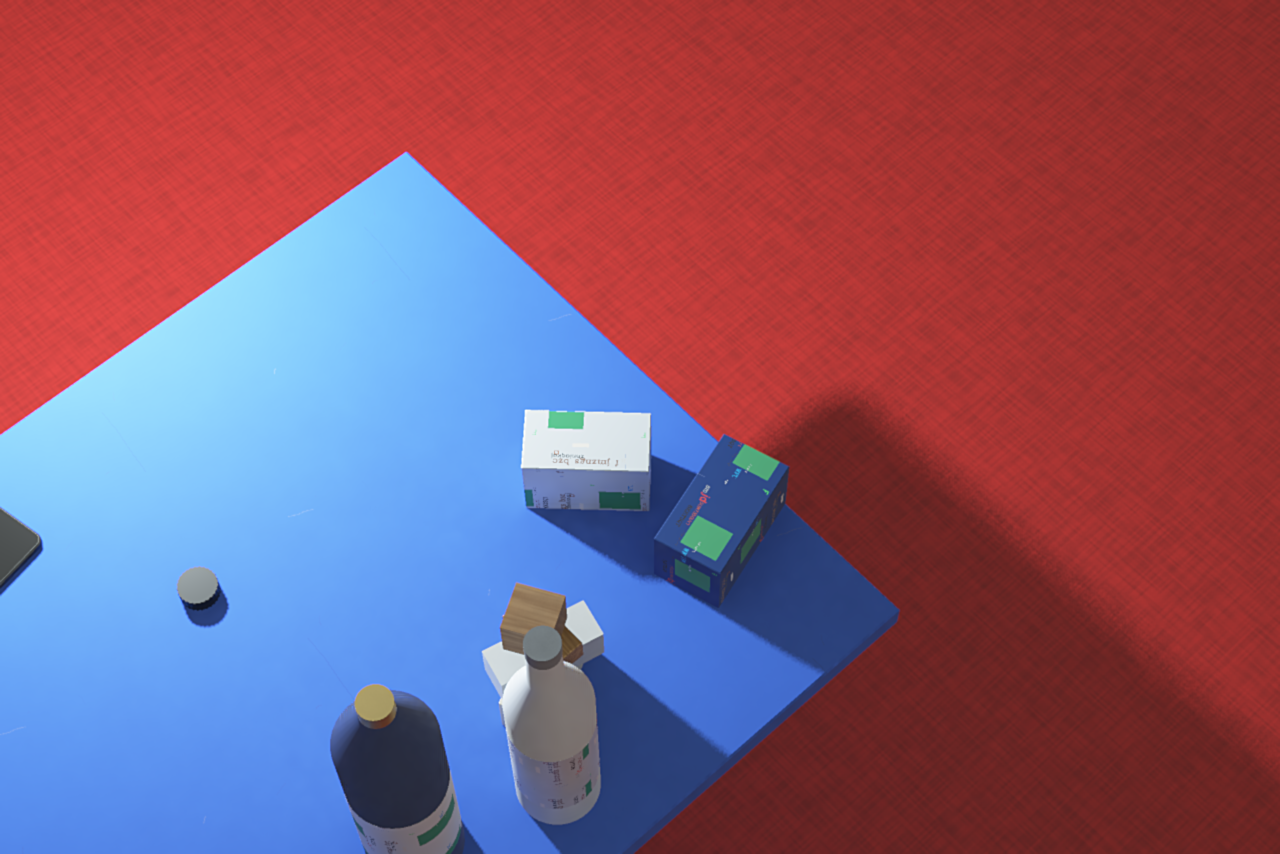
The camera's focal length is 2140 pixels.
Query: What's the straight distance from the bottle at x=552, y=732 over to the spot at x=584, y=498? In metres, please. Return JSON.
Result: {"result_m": 0.36}
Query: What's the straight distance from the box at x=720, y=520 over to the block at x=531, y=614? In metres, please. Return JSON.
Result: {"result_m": 0.23}
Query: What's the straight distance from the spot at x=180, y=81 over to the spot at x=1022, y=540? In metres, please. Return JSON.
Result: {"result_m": 1.38}
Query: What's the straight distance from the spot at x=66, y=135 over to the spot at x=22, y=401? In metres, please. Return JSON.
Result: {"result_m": 0.44}
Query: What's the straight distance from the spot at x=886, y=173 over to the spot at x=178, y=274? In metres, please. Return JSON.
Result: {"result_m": 0.99}
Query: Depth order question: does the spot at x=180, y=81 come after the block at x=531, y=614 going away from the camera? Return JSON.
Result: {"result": true}
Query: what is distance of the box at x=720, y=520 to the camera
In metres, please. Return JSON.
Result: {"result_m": 1.96}
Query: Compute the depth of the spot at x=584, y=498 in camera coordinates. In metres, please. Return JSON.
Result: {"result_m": 2.03}
